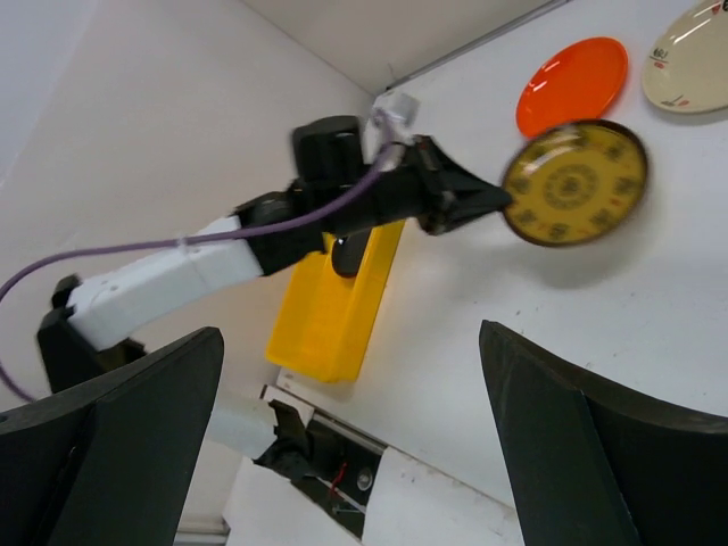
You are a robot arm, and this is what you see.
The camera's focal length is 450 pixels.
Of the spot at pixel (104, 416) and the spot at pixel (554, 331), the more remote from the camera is the spot at pixel (554, 331).
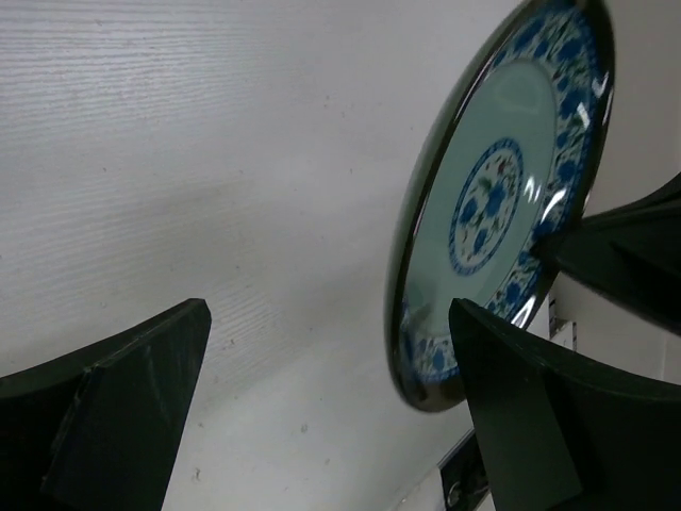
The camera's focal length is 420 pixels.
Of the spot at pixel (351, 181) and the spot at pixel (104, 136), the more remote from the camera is the spot at pixel (351, 181).
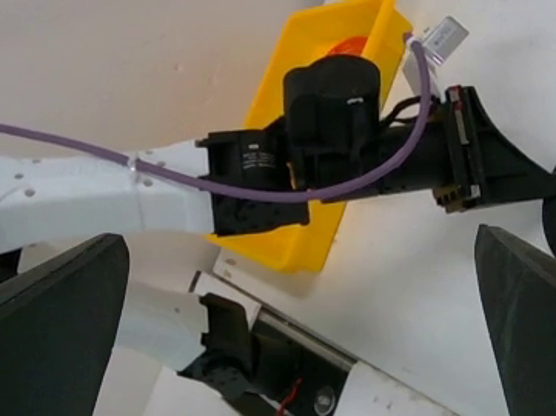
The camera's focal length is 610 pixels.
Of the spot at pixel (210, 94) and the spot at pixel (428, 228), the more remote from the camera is the spot at pixel (210, 94).
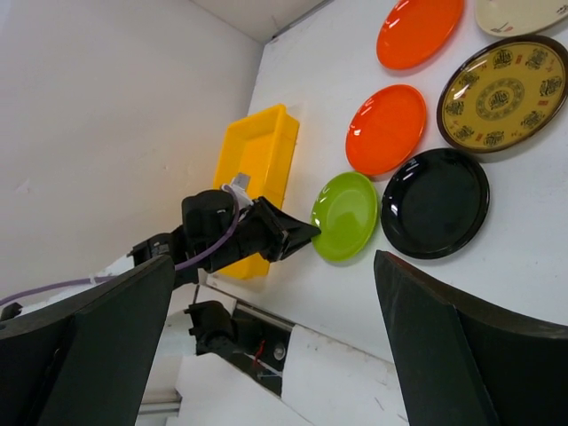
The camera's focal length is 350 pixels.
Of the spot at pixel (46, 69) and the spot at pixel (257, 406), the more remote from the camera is the spot at pixel (46, 69).
